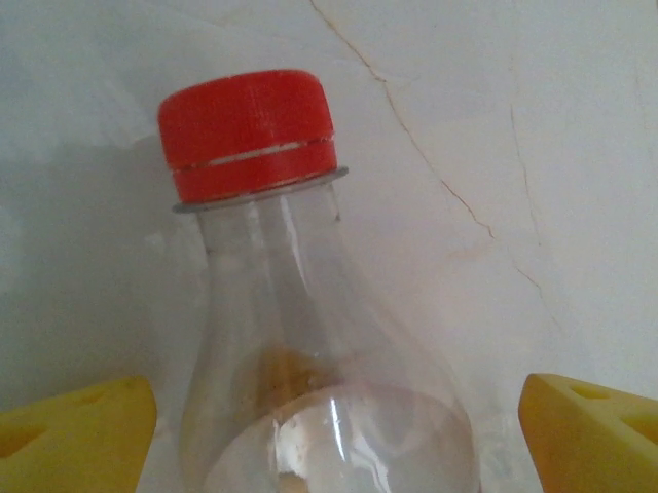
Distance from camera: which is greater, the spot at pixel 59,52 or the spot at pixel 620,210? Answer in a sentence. My answer is the spot at pixel 620,210.
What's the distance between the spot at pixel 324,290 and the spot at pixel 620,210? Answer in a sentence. I'd say 16.9 centimetres.
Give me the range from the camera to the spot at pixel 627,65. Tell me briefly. 18.8 centimetres, roughly.
